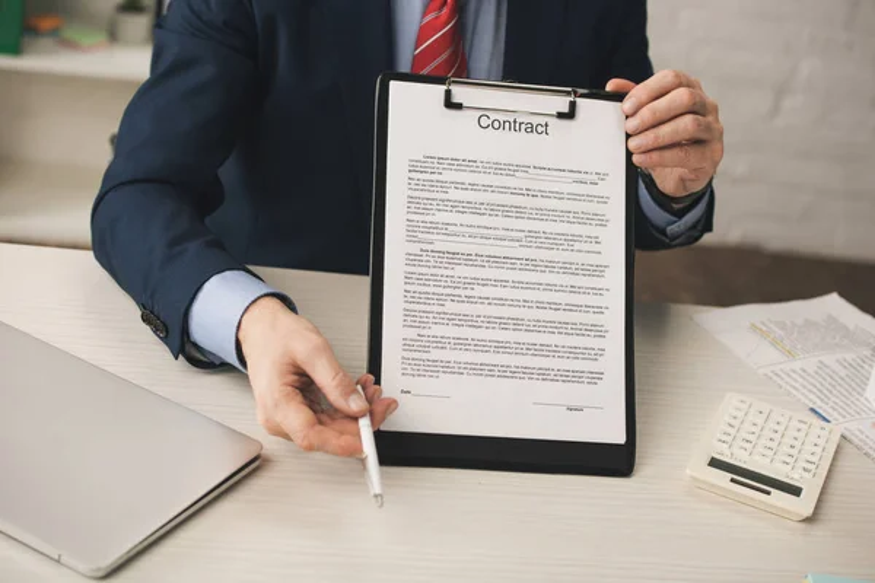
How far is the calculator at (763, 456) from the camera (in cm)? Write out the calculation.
Edges: (701, 438), (825, 481)
True span ~ 12.8 cm
Apparent span = sqrt((825 - 701)**2 + (481 - 438)**2) = 131 px
Focal length ~ 980 px
Depth = focal length * true span / apparent span = 980 * 12.8 / 131 = 95.8 cm
